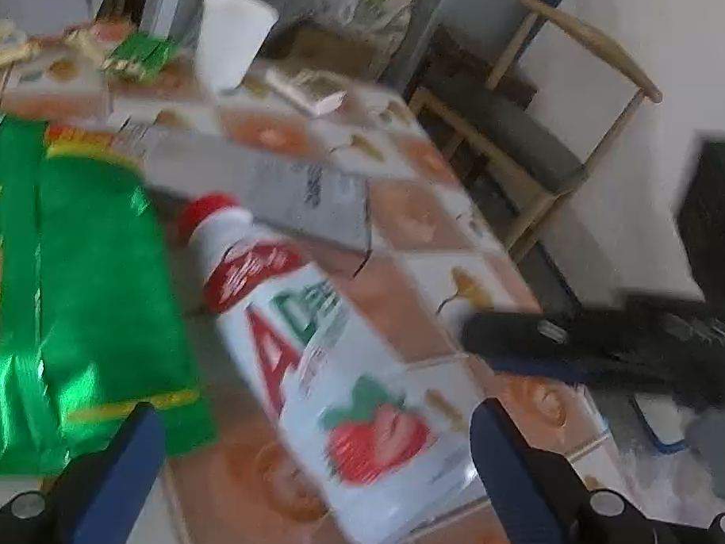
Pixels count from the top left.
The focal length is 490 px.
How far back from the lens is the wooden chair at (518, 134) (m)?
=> 0.998 metres
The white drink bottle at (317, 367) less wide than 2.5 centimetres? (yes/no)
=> no
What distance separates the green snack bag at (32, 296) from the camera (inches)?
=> 6.9 inches
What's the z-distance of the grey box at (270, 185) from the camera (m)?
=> 0.322 metres
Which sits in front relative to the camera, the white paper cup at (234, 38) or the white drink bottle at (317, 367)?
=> the white drink bottle
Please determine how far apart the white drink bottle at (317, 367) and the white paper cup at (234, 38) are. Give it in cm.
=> 35.7 centimetres
